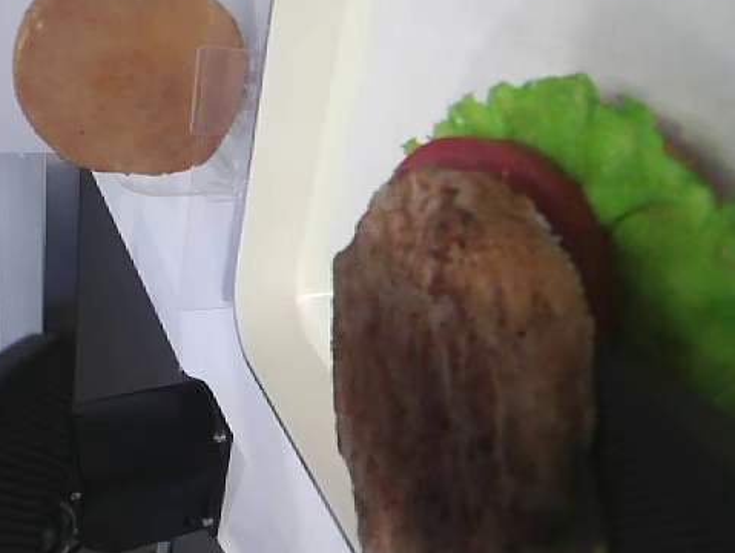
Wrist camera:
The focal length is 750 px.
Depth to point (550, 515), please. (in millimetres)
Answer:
That's 114 mm.
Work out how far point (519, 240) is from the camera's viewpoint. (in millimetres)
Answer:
It's roughly 123 mm from the lens.
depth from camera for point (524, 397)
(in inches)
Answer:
That's 5 in.
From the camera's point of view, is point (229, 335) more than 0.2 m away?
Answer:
yes
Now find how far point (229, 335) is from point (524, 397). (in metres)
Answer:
Straight line: 0.30 m.
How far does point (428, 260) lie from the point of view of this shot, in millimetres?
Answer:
It's 130 mm away.
